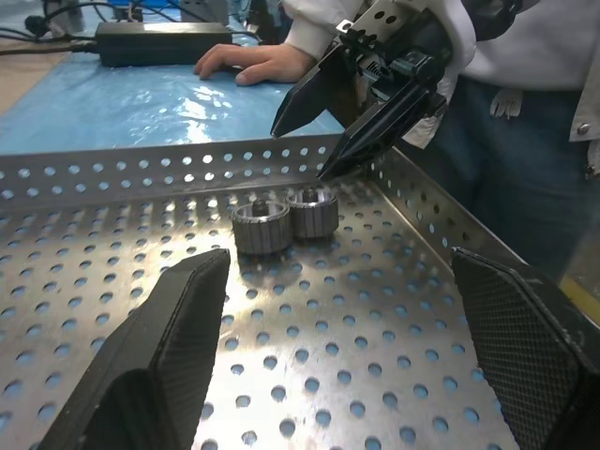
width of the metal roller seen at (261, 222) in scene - 35 mm
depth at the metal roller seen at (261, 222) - 214 mm
